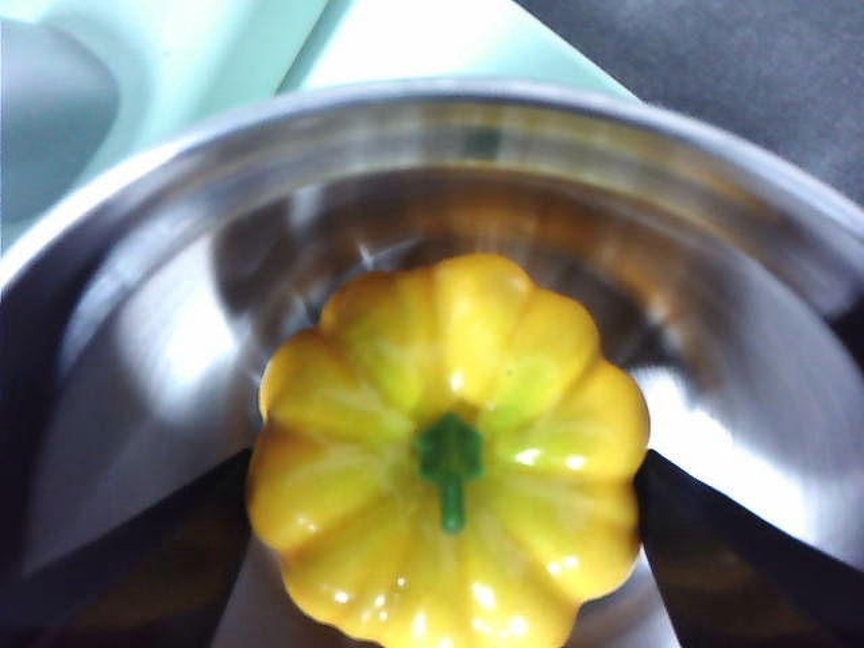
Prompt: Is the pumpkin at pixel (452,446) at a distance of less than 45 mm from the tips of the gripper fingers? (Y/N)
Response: Y

